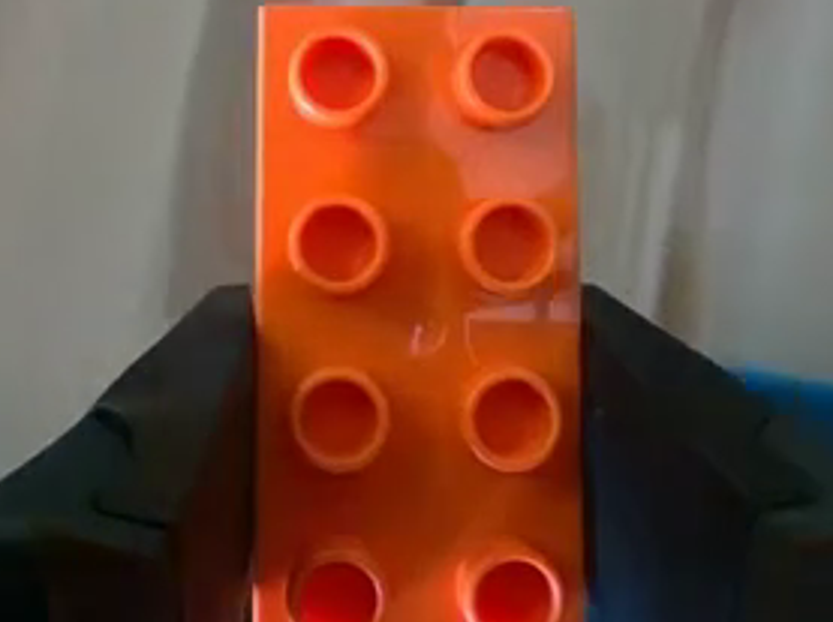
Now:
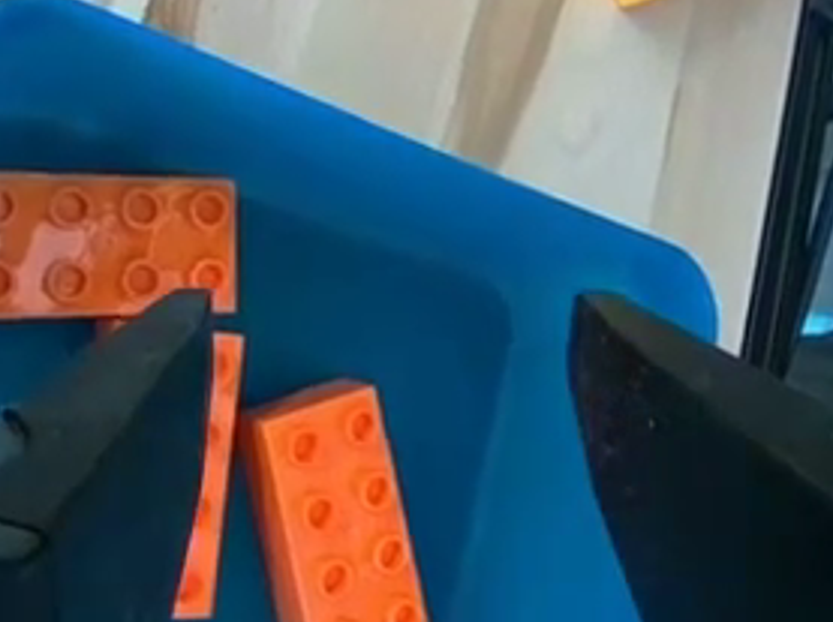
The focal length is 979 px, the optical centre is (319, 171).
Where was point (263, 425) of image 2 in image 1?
hidden
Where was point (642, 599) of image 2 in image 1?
on the gripper
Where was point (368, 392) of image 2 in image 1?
out of view
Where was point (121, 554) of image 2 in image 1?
on the gripper
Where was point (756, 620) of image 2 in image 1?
on the gripper
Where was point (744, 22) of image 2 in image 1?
out of view
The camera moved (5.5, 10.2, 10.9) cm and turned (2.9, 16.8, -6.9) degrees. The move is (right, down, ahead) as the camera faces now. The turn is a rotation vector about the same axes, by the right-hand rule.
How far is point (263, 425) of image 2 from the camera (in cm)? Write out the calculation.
In image 1: hidden, so can't triangulate
Estimated depth ≈ 22.9 cm
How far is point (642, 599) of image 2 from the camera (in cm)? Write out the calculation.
In image 1: it moves with the camera, so can't triangulate
Estimated depth ≈ 8.9 cm
